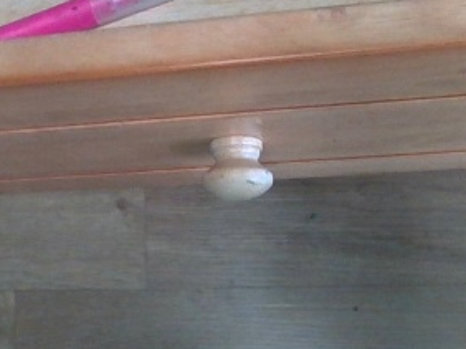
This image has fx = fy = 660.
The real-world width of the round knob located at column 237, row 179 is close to 2 cm.
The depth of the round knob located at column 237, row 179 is 22 cm.
